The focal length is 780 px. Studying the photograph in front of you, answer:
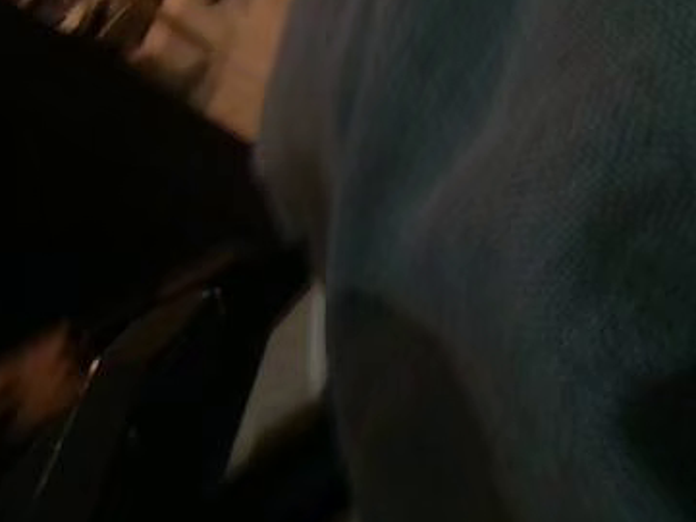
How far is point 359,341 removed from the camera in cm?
11.5

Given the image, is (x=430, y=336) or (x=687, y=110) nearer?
(x=687, y=110)

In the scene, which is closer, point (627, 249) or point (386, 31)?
point (627, 249)

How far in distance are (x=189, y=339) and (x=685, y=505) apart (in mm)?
58

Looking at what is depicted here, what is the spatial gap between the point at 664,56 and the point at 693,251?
19 mm

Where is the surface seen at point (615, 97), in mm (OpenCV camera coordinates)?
(26, -16, 75)

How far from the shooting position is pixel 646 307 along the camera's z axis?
7.5 cm

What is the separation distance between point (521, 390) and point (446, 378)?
0.01m

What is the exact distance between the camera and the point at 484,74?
0.10 metres

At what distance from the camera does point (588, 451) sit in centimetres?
7.9

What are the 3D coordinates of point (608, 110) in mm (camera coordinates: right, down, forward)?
(26, -15, 75)

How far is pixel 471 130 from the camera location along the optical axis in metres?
0.10

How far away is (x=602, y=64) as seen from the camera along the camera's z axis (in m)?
0.08

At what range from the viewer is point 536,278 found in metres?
0.08

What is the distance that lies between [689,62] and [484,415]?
0.144 ft

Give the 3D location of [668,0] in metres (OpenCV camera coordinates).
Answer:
(0.031, -0.025, 0.072)

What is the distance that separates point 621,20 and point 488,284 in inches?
1.21

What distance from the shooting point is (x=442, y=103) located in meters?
0.10

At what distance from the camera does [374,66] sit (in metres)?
0.11

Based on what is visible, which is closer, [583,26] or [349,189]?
[583,26]

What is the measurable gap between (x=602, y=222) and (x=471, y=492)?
39 mm
